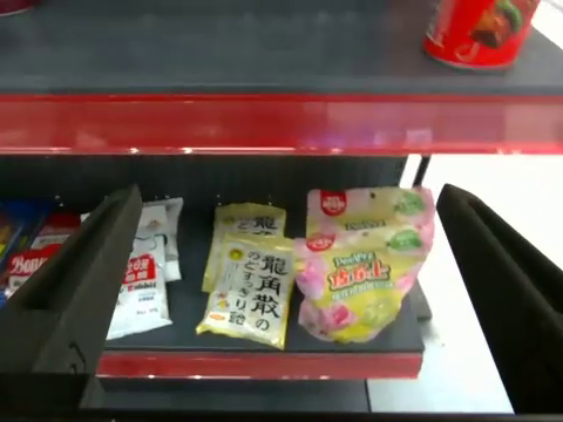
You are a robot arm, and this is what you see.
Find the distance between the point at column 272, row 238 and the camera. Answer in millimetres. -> Approx. 682mm
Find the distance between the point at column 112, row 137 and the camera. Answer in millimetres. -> Approx. 257mm
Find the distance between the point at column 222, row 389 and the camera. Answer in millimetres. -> Approx. 946mm
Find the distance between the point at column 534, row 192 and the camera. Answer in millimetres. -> Approx. 1520mm
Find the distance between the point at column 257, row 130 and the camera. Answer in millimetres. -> Approx. 259mm
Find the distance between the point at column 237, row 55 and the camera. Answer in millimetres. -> Approx. 291mm
